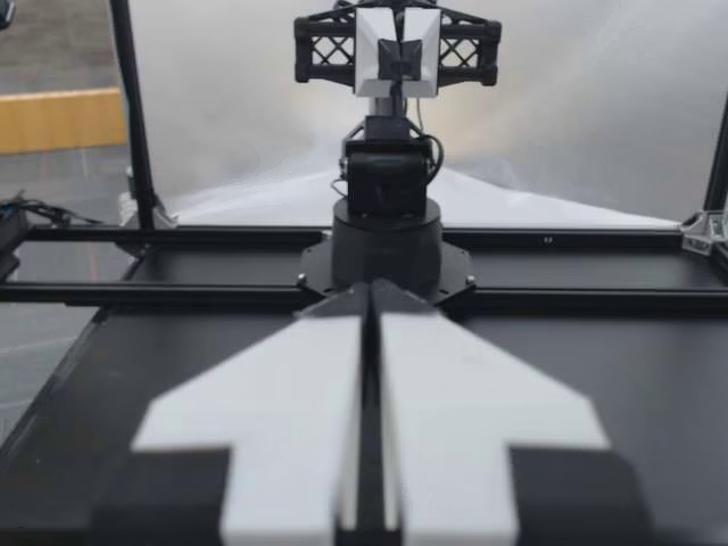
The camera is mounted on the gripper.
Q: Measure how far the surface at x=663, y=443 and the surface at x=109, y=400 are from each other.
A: 463 millimetres
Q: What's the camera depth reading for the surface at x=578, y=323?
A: 728 millimetres
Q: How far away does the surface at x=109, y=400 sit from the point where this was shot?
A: 635 millimetres
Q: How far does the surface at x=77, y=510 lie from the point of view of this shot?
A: 518 millimetres
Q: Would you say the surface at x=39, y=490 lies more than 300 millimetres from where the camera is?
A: yes
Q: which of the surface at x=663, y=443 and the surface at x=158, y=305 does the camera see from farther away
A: the surface at x=158, y=305
